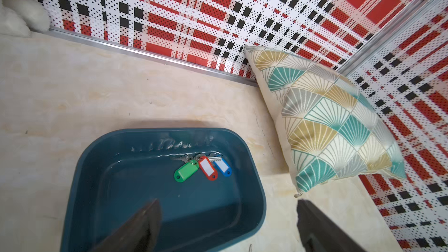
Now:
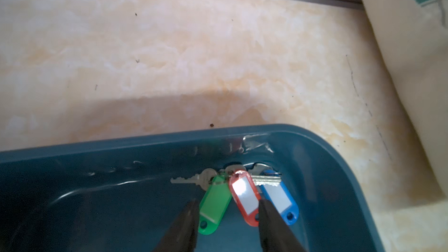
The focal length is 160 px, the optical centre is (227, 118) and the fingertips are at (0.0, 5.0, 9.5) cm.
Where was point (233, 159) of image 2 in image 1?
[200, 150]
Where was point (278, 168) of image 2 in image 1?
[222, 153]
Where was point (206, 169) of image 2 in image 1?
[187, 154]
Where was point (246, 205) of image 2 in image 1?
[207, 171]
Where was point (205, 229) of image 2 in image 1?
[179, 179]
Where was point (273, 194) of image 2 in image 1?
[219, 164]
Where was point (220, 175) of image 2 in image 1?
[193, 159]
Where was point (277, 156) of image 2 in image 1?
[221, 147]
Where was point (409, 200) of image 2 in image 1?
[280, 171]
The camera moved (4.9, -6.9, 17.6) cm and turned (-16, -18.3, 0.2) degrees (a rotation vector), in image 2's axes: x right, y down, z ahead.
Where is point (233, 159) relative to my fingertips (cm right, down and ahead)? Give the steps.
Match in image 1: (200, 150)
Lens distortion: small
Corrected for the turn = (200, 150) rotated by (16, 18.3, -0.2) degrees = (252, 104)
Shift in y = 104 − 159 = -55 px
Pixels from centre = 104 − 118 = -14 px
Depth = (focal length × move down − pixels from centre × move ahead) / shift = (160 × (-6.9) − (-14) × 17.6) / (-55) = (-1104 − (-246.4)) / (-55) = -857.6 / (-55) = 15.6 cm
Right of the camera ≈ 0.6 cm
Down from the camera ≈ 3.7 cm
Offset = (right, down, depth) − fingertips = (0.6, 3.7, 15.6) − (0.0, 5.0, 9.5) = (0.6, -1.3, 6.1) cm
Between the fingers? no
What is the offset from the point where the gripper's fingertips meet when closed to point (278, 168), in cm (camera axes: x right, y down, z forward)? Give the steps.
Match in image 1: (222, 153)
Lens distortion: small
Corrected for the turn = (222, 153) rotated by (16, 18.3, -0.2) degrees = (274, 108)
Shift in y = 108 − 168 = -60 px
Pixels from centre = 108 − 118 = -10 px
Depth = (focal length × move down − pixels from centre × move ahead) / shift = (160 × (-6.9) − (-10) × 17.6) / (-60) = (-1104 − (-176)) / (-60) = -928 / (-60) = 15.5 cm
Right of the camera ≈ 4.9 cm
Down from the camera ≈ 4.5 cm
Offset = (right, down, depth) − fingertips = (4.9, 4.5, 15.5) − (0.0, 5.0, 9.5) = (4.9, -0.5, 6.0) cm
Between the fingers? no
